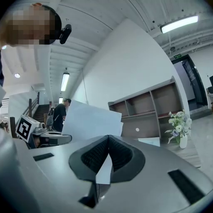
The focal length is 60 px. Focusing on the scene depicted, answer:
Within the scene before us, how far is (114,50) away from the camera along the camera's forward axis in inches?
36.48

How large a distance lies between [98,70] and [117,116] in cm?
143.7

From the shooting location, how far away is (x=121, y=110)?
0.964 m

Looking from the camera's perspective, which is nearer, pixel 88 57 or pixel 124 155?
pixel 124 155

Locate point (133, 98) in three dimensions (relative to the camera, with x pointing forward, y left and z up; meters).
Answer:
(0.798, -0.366, 0.104)

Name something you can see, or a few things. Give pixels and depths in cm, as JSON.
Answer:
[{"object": "sheet", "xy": [91, 120], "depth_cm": 22.8}]

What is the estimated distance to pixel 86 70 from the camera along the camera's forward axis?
1.806 m

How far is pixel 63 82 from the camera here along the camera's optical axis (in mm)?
1961

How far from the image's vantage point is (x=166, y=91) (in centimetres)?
49.1

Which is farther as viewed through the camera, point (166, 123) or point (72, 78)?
point (72, 78)

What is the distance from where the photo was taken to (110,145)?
98 millimetres

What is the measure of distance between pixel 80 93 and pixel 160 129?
94.78 inches

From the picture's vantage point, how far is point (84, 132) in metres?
0.215

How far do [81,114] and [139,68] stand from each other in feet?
2.839

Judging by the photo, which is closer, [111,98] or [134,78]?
[134,78]

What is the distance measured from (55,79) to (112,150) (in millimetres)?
3251

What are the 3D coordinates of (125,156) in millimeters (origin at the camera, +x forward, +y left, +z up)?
(66, -23, -64)

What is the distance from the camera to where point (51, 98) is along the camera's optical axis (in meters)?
3.391
